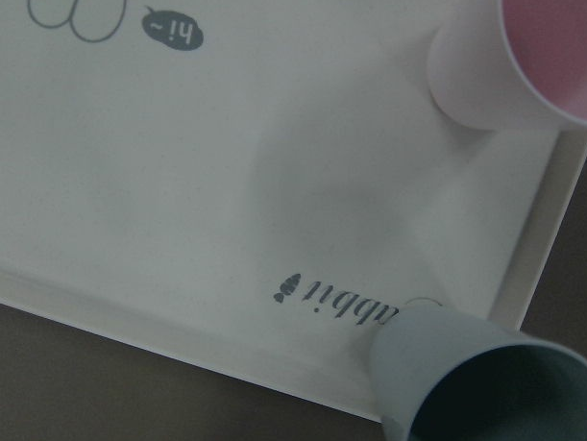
Could you estimate how far the surface at (464, 37) is from the camera (centimeters)?
Answer:
15.7
Camera distance of the surface at (250, 73) (centimeters)?
Answer:
21.0
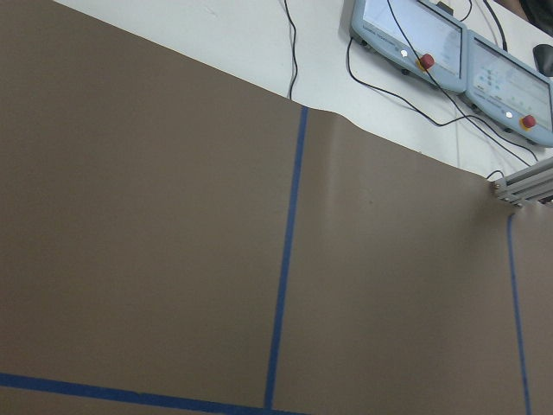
Could you estimate how far the surface at (84, 306) is from the camera (centimeters)?
Answer:
38.5
Camera distance of the surface at (171, 290) (centimeters)?
Answer:
42.2
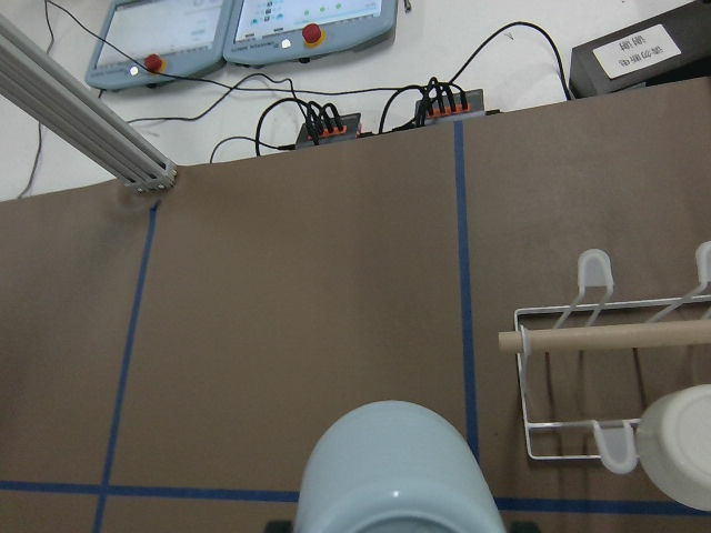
Could you estimate how far the surface at (9, 281) is from the camera (centimeters)?
Answer:
61.7
Camera distance of the surface at (438, 440) (centimeters)?
Answer:
16.7
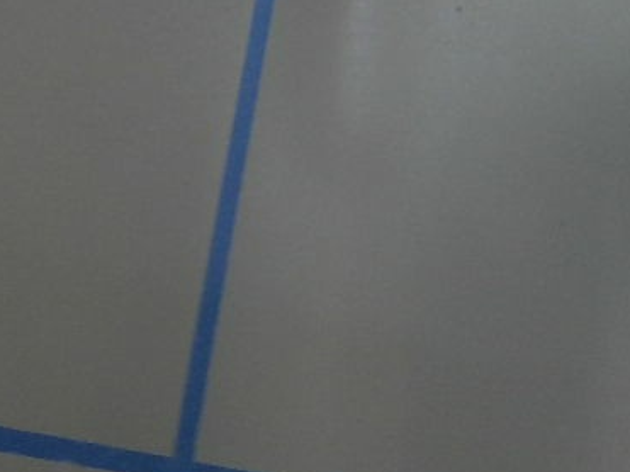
Could you estimate how far the surface at (607, 165) is from the camera (centimeters)?
Answer:
50.5
Camera distance of the surface at (291, 118) (centimeters)?
Answer:
40.4
